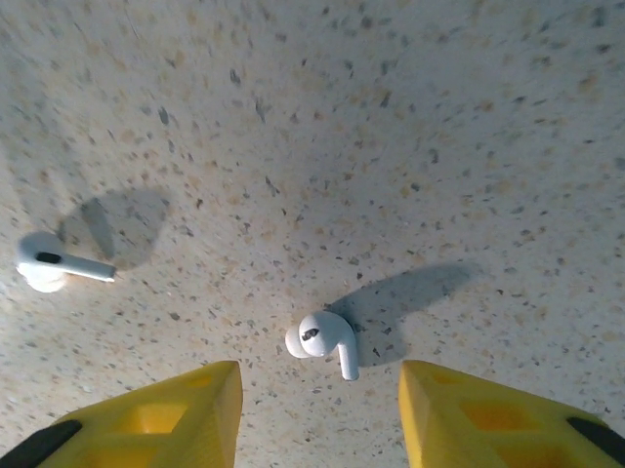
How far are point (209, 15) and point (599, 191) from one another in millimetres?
125

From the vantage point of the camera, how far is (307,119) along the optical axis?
11.5cm

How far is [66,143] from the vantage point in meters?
0.128

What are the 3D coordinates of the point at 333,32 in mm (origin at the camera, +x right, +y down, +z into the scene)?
(5, -57, 106)

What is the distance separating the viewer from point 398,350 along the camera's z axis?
0.140 metres

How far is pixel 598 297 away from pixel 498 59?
0.272 feet

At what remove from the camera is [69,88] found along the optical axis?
0.121 meters

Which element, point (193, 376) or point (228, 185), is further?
point (228, 185)

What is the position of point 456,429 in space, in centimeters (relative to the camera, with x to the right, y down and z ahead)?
(2.3, 3.0, 6.0)

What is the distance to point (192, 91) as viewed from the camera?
0.116m

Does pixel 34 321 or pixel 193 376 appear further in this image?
pixel 34 321

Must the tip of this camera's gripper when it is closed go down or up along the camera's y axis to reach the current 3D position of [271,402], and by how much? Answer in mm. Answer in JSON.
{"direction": "down", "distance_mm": 33}

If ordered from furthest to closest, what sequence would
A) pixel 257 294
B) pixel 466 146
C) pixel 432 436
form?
pixel 257 294 > pixel 466 146 > pixel 432 436

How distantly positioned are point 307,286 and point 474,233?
58 millimetres

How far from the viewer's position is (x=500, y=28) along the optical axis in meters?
0.101

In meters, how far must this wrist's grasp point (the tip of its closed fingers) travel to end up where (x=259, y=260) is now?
0.053

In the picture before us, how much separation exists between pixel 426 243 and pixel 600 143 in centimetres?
5.6

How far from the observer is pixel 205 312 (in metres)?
0.145

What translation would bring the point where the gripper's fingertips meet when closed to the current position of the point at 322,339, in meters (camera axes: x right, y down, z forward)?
(0.002, -0.001, 0.033)

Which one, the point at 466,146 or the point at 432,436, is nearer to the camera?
the point at 432,436

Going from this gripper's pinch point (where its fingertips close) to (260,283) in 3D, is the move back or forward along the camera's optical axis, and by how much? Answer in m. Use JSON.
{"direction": "forward", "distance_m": 0.044}

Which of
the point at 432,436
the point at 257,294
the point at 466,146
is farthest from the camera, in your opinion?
the point at 257,294

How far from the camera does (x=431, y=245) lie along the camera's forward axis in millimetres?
124

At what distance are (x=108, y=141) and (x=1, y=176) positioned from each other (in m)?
0.046

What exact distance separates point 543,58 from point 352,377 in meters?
0.116

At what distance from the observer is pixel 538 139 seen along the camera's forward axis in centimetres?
10.9

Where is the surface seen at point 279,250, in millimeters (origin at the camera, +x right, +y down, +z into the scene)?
(-12, 4, 132)
